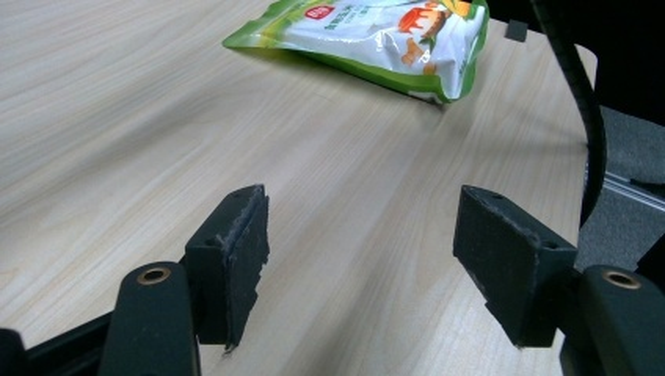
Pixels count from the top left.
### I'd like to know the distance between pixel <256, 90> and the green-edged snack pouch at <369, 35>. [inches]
~3.9 inches

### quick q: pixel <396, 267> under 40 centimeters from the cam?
yep

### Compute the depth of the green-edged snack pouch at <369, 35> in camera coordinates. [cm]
The green-edged snack pouch at <369, 35> sits about 26.8 centimeters away.

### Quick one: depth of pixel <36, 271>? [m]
About 0.160 meters from the camera.

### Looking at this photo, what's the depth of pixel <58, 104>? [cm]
Roughly 23.6 centimeters from the viewpoint.

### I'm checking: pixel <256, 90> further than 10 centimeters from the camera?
yep

